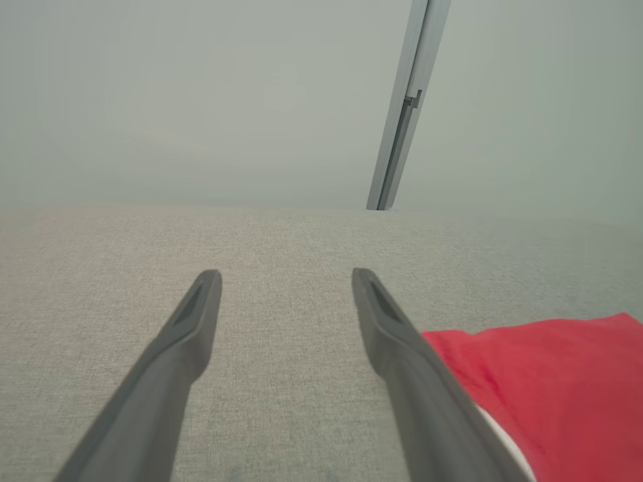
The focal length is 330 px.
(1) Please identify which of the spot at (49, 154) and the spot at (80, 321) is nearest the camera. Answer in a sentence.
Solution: In the depth comparison of the spot at (49, 154) and the spot at (80, 321), the closer one is the spot at (80, 321).
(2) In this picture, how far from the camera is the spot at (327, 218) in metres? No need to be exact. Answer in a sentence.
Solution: Seen from the camera, the spot at (327, 218) lies at a depth of 0.42 metres.
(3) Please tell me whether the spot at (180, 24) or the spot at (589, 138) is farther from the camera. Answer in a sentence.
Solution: Looking at the spot at (180, 24) and the spot at (589, 138), the one further back is the spot at (589, 138).
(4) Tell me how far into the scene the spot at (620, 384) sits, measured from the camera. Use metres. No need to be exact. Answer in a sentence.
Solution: The estimated depth of the spot at (620, 384) from the camera is 0.19 metres.
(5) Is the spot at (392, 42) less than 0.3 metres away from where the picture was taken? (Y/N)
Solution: N
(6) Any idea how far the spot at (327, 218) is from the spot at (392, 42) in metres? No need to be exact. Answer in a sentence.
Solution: The straight-line distance between the spot at (327, 218) and the spot at (392, 42) is 0.40 metres.
